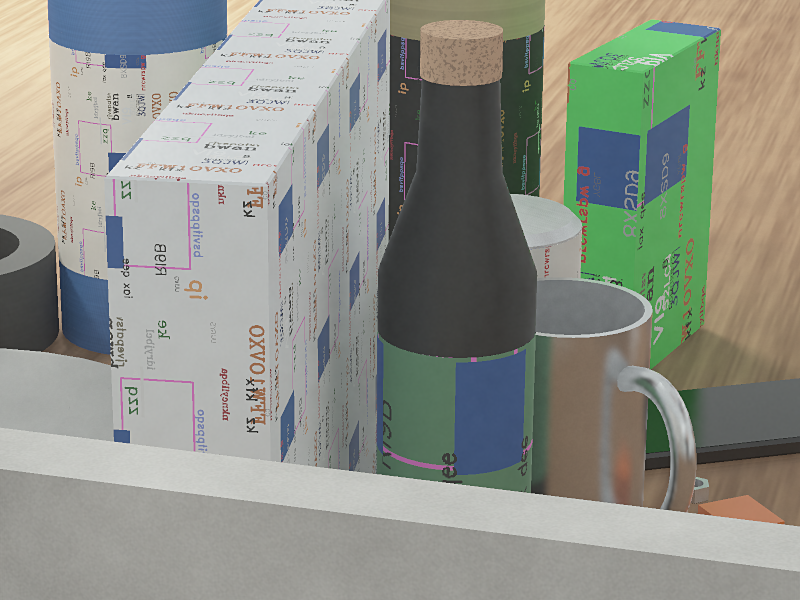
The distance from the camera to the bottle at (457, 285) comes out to 84.4 cm.
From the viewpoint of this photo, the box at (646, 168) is 109.7 cm away.
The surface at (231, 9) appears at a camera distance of 188.5 cm.
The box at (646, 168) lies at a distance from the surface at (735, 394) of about 11.5 cm.
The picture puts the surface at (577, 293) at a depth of 96.0 cm.
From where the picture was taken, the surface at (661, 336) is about 115.5 cm away.
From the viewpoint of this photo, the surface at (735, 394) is 110.1 cm away.
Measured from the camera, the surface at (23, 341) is 115.7 cm away.
